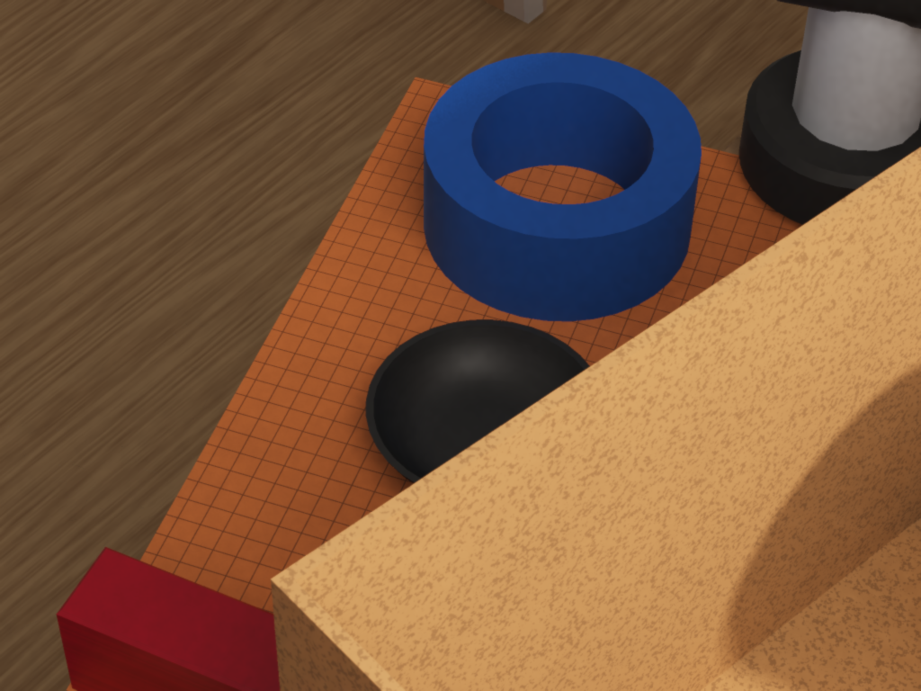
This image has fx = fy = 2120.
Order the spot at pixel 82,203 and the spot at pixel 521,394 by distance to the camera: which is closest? the spot at pixel 521,394
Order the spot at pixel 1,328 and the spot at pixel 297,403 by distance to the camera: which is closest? the spot at pixel 297,403
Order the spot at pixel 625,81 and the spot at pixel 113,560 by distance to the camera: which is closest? the spot at pixel 113,560
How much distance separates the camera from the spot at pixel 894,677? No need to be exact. 0.76 metres
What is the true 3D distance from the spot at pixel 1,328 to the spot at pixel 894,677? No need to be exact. 1.40 metres
